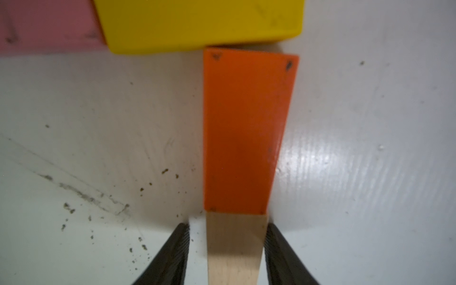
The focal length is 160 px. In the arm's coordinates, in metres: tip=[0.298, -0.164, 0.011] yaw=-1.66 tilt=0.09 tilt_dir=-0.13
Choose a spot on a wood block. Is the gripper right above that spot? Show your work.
Wood block: pixel (234, 247)
Where the gripper would land: (227, 231)
Offset right in the picture ≈ 0.003 m
Offset up in the picture ≈ 0.007 m (measured parallel to the ground, though from here the point appears below the landing spot)
Picture right, in the arm's axes = (cos(yaw), sin(yaw)) = (cos(-1.66), sin(-1.66)) = (-0.089, -0.996)
Picture up, in the arm's axes = (-sin(yaw), cos(yaw)) = (0.996, -0.089)
Move = offset right × picture right + offset up × picture up = 0.003 × (-0.089, -0.996) + 0.007 × (0.996, -0.089) = (0.007, -0.004) m
Goal = tip + move = (0.298, -0.164) + (0.007, -0.004) = (0.305, -0.168) m
Distance to move = √(0.007² + (-0.004)²) = 0.008 m
Lined up (within 0.02 m)? 0.008 < 0.02, so yes
